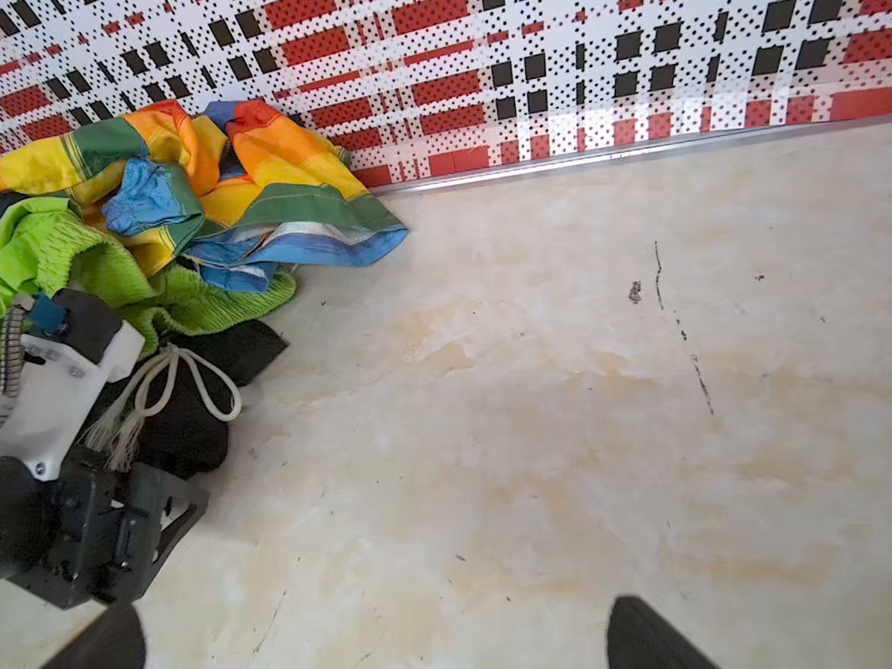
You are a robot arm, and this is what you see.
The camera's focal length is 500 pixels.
If the white drawstring were moved to the opposite side of the gripper, would it then be to the left of the gripper from the camera's view?
Answer: No
Suppose the white drawstring gets bumped rightward in the photo. Does that move it toward the centre?
Answer: Yes
